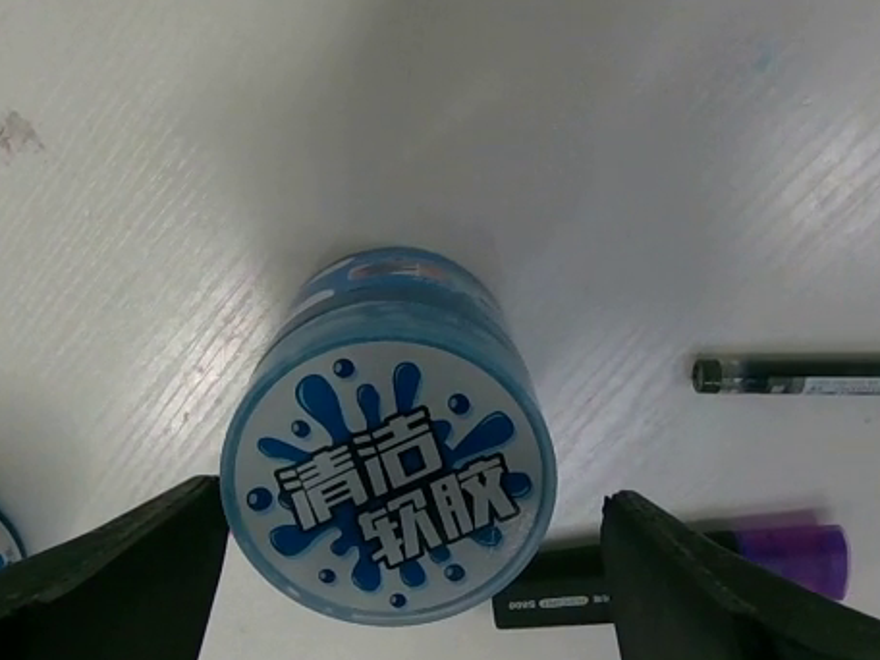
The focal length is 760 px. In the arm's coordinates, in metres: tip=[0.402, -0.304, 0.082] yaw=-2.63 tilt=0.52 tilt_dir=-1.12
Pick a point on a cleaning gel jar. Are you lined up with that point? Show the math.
Cleaning gel jar: pixel (392, 475)
Where the gripper would land: (411, 498)
Offset right in the image ≈ -0.004 m
Offset up in the image ≈ 0.008 m
Image right, in the arm's axes = (cos(yaw), sin(yaw)) = (cos(-2.63), sin(-2.63)) = (-0.872, -0.490)
Image up, in the arm's axes = (-sin(yaw), cos(yaw)) = (0.490, -0.872)
Move = offset right × image right + offset up × image up = -0.004 × (-0.872, -0.490) + 0.008 × (0.490, -0.872) = (0.007, -0.005) m
Goal = tip + move = (0.402, -0.304) + (0.007, -0.005) = (0.409, -0.309) m
Distance to move = √(0.007² + (-0.005)²) = 0.009 m
Lined up (within 0.02 m)? 0.009 < 0.02, so yes
